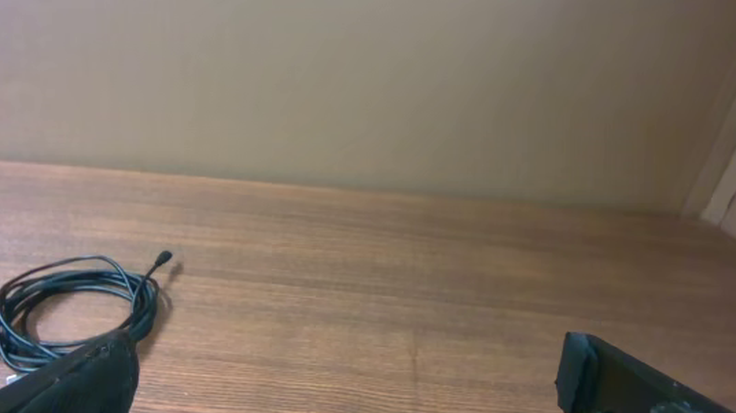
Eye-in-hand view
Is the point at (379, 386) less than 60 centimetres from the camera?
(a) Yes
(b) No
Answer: a
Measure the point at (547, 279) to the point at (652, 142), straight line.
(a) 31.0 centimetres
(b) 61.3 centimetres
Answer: a
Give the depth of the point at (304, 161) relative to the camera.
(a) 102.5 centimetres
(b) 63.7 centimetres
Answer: b
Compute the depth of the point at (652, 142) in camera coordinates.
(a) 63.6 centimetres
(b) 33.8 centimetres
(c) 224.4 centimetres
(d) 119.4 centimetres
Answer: a
